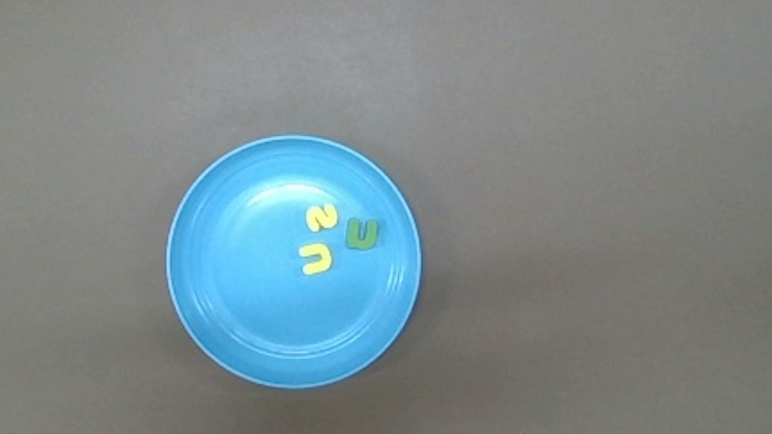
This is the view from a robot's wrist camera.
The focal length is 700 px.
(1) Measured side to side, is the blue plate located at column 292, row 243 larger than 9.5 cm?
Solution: Yes.
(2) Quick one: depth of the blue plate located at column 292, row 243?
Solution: Maybe 55.8 cm.
